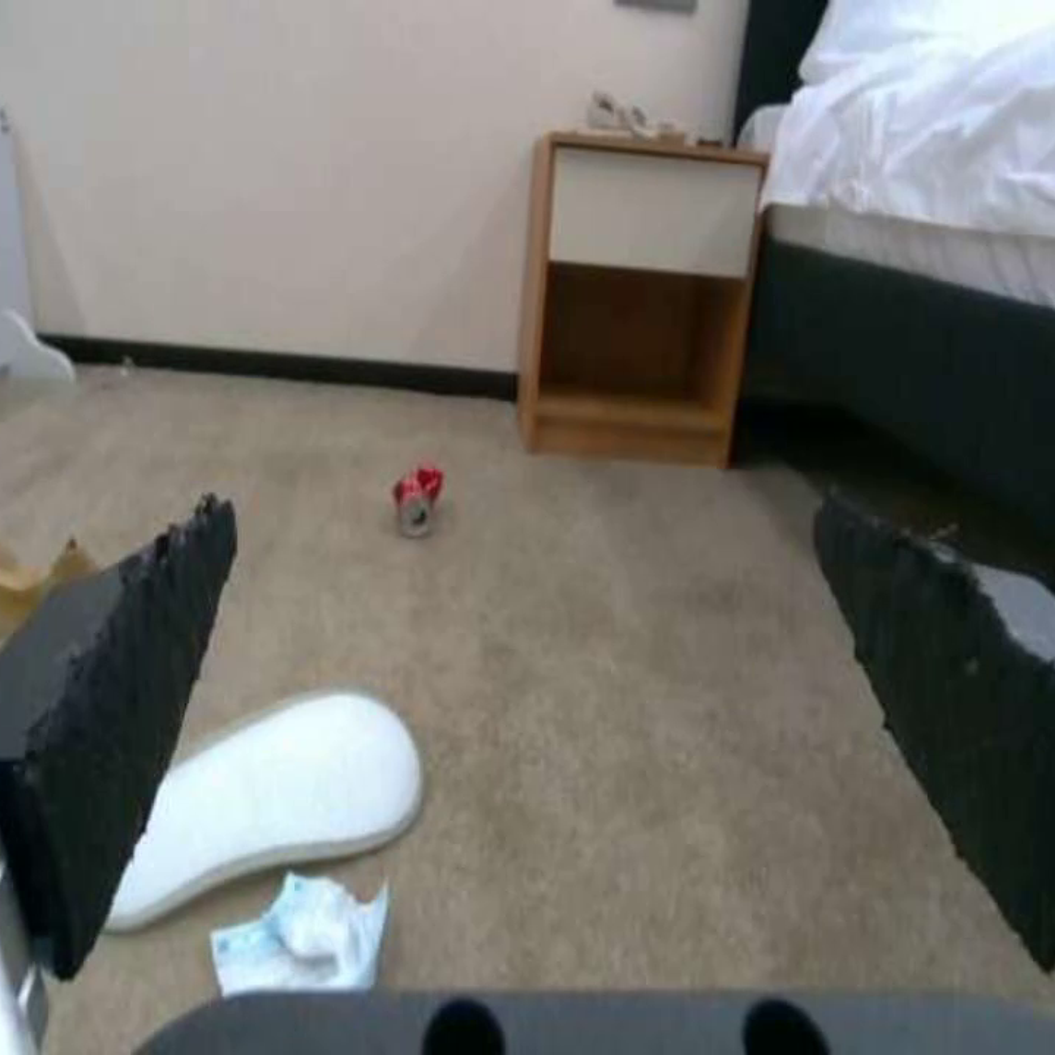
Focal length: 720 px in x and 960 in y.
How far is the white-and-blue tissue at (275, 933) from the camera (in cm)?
49.7
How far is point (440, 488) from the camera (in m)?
1.211
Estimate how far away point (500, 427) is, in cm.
152.1
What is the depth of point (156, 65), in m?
1.494
